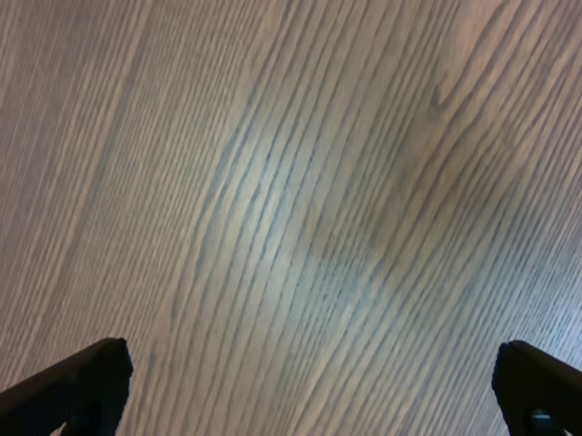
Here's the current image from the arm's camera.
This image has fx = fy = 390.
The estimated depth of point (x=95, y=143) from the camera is 29.8 cm.
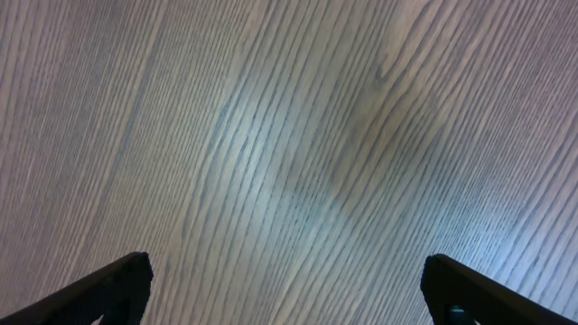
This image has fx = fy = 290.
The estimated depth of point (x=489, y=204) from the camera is 25.8 cm.
